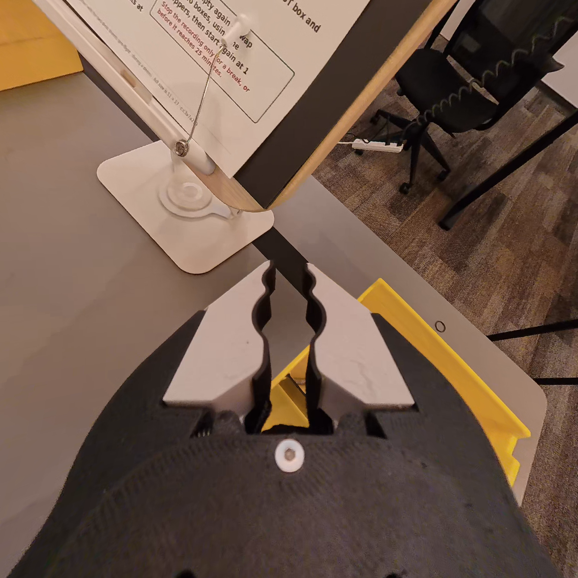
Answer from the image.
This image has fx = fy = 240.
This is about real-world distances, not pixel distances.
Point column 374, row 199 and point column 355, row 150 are 391 millimetres apart.
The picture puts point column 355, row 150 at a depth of 1600 millimetres.
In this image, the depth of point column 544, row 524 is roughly 1022 millimetres.
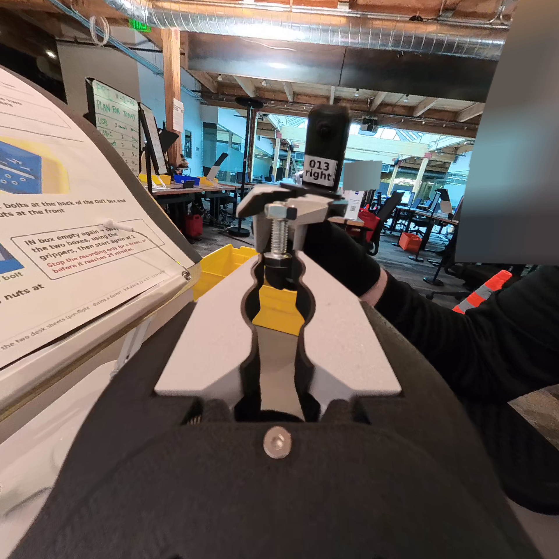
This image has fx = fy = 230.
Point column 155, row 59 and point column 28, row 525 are 7251 millimetres apart.
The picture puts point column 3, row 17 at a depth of 4323 millimetres.
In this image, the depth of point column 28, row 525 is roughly 194 millimetres.
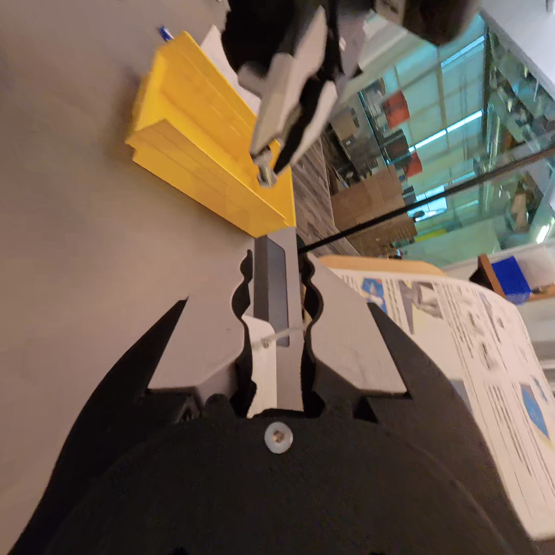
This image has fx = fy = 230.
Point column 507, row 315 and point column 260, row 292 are 444 millimetres apart.
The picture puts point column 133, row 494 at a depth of 42 millimetres.
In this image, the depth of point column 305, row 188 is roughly 2924 millimetres.
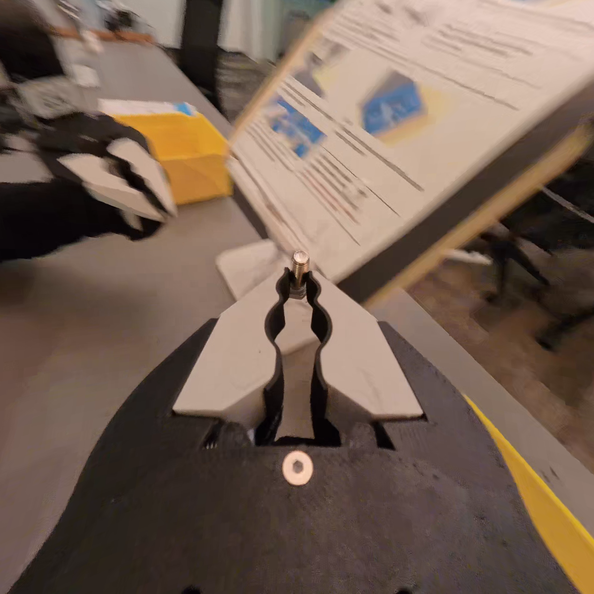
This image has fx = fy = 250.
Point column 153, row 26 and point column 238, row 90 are 1920 millimetres apart.
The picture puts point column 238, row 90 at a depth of 3086 millimetres.
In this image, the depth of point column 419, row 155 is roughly 208 millimetres.
